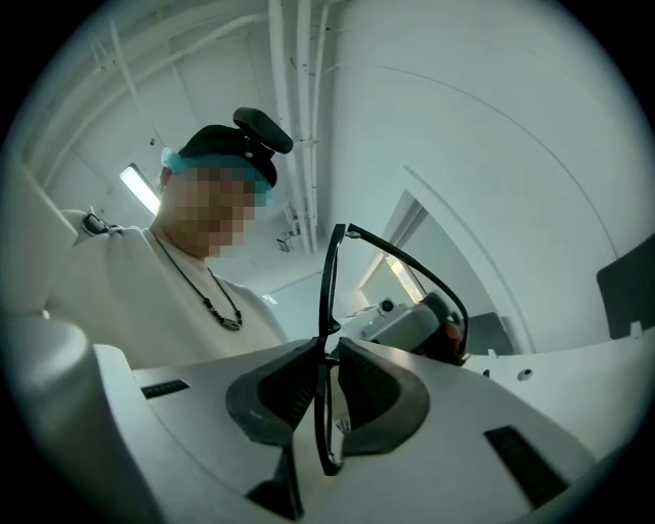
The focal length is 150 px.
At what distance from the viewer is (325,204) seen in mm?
2308

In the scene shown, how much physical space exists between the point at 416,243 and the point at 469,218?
0.627 metres

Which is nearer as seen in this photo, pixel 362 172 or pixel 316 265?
pixel 362 172

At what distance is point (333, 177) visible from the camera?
1715 mm

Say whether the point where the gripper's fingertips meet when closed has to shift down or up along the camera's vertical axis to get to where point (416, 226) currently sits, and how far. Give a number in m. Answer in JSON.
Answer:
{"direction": "up", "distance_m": 0.345}

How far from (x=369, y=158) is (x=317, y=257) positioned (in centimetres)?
221.7

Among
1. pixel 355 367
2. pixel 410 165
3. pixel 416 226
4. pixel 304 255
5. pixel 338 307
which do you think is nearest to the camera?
pixel 355 367

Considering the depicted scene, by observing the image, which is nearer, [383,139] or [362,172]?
[383,139]

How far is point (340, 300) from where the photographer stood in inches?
106.84

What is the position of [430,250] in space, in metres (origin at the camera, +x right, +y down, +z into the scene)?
(0.750, -0.107, 1.043)

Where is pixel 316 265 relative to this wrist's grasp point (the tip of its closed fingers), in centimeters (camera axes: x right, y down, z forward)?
(-26.8, -2.8, 287.4)

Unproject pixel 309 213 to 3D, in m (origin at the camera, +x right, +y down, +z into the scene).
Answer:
(-0.304, -0.727, 2.122)

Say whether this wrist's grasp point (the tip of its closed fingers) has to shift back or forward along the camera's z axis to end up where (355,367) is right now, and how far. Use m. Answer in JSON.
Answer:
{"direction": "back", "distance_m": 0.023}

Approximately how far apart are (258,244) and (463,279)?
330.0 centimetres

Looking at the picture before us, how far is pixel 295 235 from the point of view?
2.769 metres

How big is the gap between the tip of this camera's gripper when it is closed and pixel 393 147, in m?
1.075

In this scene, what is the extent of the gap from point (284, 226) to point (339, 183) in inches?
71.36

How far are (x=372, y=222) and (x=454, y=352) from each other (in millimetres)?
1312

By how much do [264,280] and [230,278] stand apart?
29.19 inches

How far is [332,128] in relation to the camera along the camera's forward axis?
126.2 centimetres

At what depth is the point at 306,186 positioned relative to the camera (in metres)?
1.714

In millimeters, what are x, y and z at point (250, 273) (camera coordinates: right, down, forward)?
(-1601, 188, 2850)

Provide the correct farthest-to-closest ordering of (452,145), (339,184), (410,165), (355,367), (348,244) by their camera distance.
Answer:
(348,244) → (339,184) → (410,165) → (452,145) → (355,367)

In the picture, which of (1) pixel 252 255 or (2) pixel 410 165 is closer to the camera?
(2) pixel 410 165

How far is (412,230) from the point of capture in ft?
3.726

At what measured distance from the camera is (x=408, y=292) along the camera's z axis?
1458 millimetres

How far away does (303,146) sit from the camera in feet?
4.194
